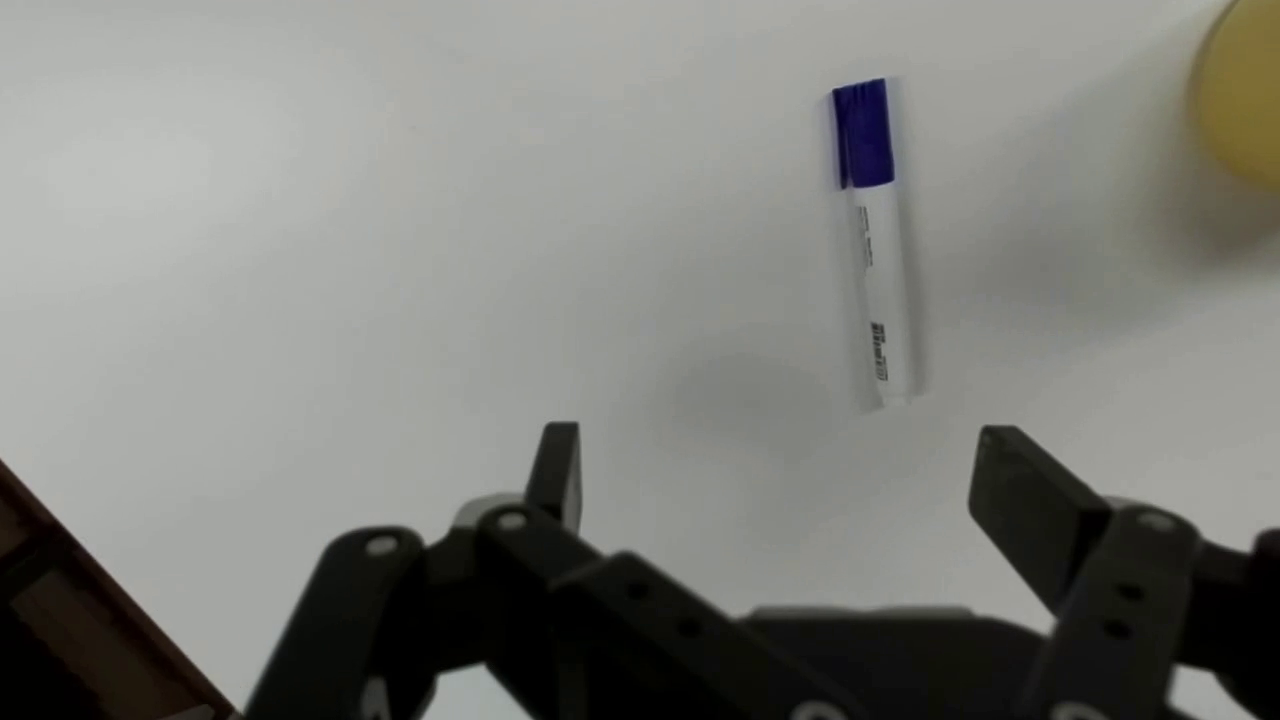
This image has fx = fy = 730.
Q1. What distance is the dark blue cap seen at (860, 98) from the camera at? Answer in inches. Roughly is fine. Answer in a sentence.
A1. Along the camera's viewing axis, the dark blue cap seen at (860, 98) is 11 in out.

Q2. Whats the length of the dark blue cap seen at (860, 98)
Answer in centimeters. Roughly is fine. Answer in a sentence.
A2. Judging from the image, the dark blue cap seen at (860, 98) is about 4 cm long.

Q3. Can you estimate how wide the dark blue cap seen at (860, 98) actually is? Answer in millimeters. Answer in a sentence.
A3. The real-world width of the dark blue cap seen at (860, 98) is close to 18 mm.

